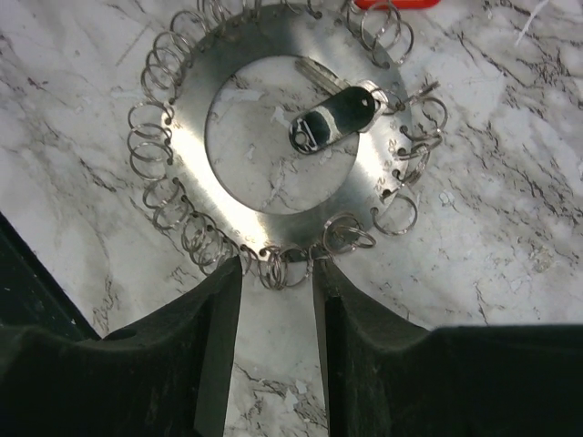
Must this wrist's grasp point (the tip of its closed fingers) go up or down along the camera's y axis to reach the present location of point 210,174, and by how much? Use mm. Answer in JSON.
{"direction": "up", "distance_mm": 44}

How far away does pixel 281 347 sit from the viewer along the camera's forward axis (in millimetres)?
208

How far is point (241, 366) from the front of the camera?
21.3cm

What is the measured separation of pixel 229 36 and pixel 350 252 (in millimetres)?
137

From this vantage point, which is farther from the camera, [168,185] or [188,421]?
[168,185]

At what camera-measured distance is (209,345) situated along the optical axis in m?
0.086

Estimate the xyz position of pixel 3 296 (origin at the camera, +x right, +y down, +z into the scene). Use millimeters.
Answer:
(-191, 50, 234)

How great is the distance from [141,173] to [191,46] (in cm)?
7.8

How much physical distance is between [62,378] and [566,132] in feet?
0.729

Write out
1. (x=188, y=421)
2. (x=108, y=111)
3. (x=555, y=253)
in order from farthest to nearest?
1. (x=108, y=111)
2. (x=555, y=253)
3. (x=188, y=421)

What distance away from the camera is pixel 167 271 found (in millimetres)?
215

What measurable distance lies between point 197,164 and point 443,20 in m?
0.152

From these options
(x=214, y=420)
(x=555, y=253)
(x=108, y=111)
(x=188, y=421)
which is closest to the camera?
(x=188, y=421)

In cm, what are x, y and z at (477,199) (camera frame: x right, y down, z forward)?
(9.6, -1.1, 18.6)

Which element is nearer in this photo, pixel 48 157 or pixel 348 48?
pixel 348 48

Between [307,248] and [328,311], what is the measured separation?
10.8 centimetres

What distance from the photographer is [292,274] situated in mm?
203

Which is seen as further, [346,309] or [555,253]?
[555,253]

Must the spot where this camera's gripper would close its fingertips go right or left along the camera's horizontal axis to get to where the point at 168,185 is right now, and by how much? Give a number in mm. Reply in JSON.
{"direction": "left", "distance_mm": 67}

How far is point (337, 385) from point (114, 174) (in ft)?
0.629

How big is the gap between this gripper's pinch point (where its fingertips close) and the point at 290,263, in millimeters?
54

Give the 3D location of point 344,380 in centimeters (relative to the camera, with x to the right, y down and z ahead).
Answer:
(1.0, 3.1, 6.9)

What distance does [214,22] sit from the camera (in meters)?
0.199

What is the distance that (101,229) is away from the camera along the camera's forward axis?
0.220m

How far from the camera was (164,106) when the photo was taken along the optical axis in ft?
0.679

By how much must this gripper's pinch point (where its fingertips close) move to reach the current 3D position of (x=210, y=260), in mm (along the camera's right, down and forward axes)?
(-41, 6, 61)

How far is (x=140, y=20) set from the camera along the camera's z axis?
0.675ft
